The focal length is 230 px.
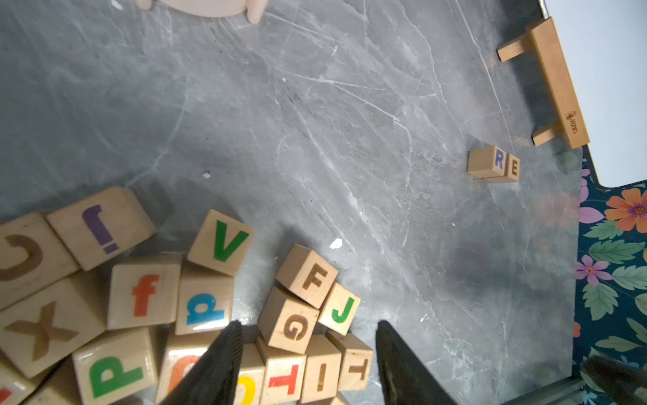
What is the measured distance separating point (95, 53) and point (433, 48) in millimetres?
315

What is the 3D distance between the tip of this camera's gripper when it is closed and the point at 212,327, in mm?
69

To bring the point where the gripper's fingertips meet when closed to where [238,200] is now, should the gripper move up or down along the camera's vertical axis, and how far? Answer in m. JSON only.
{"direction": "up", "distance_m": 0.052}

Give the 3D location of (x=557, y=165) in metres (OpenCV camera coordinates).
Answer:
(0.480, -0.071, 0.442)

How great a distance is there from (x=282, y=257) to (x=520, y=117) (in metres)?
0.448

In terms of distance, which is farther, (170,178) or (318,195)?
(318,195)

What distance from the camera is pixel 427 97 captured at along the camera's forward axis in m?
0.262

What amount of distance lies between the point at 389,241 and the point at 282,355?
14.1 centimetres

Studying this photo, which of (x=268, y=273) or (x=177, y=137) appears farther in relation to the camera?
(x=268, y=273)

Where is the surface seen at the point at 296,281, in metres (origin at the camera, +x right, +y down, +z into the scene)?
(-0.011, 0.049, 0.152)

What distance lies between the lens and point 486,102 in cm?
32.3

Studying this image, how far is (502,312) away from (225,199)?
1.389 ft

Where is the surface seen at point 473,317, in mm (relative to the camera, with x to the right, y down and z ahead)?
(218, 143, 305)

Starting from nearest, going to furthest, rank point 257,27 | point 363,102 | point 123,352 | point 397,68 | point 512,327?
point 123,352 < point 257,27 < point 363,102 < point 397,68 < point 512,327

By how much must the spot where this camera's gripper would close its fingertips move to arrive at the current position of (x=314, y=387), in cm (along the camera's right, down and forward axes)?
(0.1, 7.1, 6.4)

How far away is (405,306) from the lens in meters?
0.244

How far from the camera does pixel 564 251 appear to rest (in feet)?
1.509

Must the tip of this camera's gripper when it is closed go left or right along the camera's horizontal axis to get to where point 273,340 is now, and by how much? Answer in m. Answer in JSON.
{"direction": "left", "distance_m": 0.025}

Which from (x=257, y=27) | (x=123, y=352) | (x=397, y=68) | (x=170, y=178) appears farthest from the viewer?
(x=397, y=68)

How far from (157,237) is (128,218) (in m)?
0.033

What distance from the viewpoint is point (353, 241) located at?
21.2 centimetres

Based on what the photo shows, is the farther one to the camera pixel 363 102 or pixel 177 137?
pixel 363 102

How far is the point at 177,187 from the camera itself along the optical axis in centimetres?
14.7

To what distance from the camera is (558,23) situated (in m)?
0.301

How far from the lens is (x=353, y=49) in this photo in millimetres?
213

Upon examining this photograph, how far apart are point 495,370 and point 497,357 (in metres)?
0.017

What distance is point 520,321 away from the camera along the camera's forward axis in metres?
0.370
